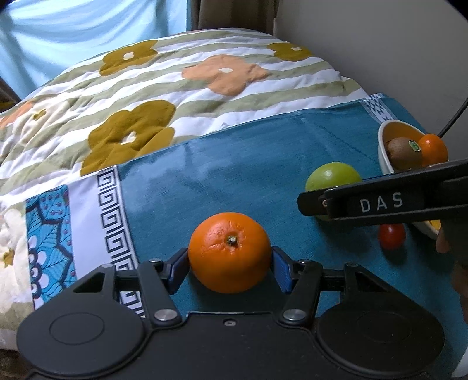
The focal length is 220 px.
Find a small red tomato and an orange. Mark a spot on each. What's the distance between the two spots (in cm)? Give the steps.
Small red tomato: pixel (392, 235), depth ≈ 16.2 cm
Orange: pixel (230, 248), depth ≈ 12.1 cm
Offset in the image plane ≈ 15.3 cm
Depth offset = 16.2 − 12.1 = 4.1 cm
Distance = √(offset in the image plane² + depth offset²) = √(15.3² + 4.1²) = 15.8 cm
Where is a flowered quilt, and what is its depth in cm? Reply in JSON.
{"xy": [127, 103], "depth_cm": 54.3}
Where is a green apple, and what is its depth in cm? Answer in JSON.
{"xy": [332, 174], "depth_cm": 16.2}
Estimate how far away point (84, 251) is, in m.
0.162
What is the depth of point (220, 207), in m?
0.193
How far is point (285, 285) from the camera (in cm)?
10.3
